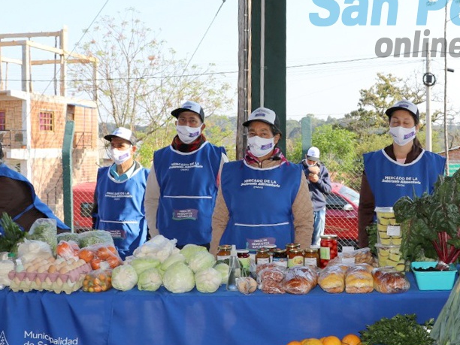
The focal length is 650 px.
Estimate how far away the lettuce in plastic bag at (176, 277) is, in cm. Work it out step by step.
Endpoints: (162, 277), (194, 277)
Physical size ≈ 17.6 cm
Apparent size = 194 − 162 = 32 px
Distance from the camera = focal length × physical size ÷ apparent size = 650 × 17.6 ÷ 32 = 357.5 cm
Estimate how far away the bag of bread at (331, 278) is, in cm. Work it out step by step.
Endpoints: (317, 278), (345, 278)
Physical size ≈ 15.4 cm
Apparent size = 345 − 317 = 28 px
Distance from the camera = focal length × physical size ÷ apparent size = 650 × 15.4 ÷ 28 = 357.5 cm
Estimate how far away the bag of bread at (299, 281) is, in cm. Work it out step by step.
Endpoints: (281, 281), (317, 281)
Physical size ≈ 19.3 cm
Apparent size = 317 − 281 = 36 px
Distance from the camera = focal length × physical size ÷ apparent size = 650 × 19.3 ÷ 36 = 348.5 cm
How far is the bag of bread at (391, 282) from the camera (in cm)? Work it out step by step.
Endpoints: (373, 281), (409, 281)
Physical size ≈ 19.9 cm
Apparent size = 409 − 373 = 36 px
Distance from the camera = focal length × physical size ÷ apparent size = 650 × 19.9 ÷ 36 = 359.3 cm
